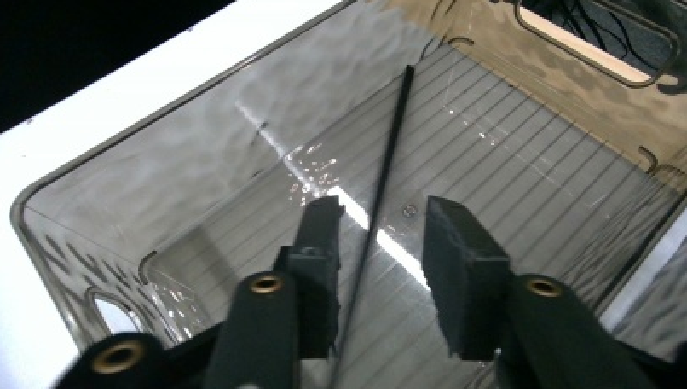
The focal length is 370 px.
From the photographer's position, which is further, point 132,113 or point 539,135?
point 132,113

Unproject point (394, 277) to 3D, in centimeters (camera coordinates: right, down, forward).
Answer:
(2.6, 4.2, 18.6)

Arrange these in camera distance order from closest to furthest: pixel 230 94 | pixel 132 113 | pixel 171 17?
pixel 230 94
pixel 132 113
pixel 171 17

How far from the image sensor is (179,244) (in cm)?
20.0

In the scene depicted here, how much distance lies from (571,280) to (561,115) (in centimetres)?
10.5

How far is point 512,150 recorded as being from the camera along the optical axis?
0.706 feet

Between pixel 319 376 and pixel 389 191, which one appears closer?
pixel 319 376

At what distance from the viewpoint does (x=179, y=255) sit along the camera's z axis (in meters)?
0.198

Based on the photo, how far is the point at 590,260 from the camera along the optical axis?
7.21 inches

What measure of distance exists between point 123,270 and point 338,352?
107 mm

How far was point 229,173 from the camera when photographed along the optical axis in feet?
0.647

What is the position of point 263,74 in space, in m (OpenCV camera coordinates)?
(-0.036, -0.054, 0.168)

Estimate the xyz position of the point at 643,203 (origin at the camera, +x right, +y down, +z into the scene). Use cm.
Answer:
(16.0, 0.5, 19.5)

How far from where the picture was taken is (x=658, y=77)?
18.4 cm

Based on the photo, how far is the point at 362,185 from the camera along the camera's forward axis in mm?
210

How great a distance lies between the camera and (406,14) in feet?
0.694

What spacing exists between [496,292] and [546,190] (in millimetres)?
156

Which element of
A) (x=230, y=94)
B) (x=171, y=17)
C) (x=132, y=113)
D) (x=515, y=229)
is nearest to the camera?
(x=230, y=94)

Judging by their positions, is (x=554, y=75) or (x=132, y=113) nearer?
(x=554, y=75)

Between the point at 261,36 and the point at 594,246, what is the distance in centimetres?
25.3

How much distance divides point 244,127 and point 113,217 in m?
0.071

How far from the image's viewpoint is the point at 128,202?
0.536 ft
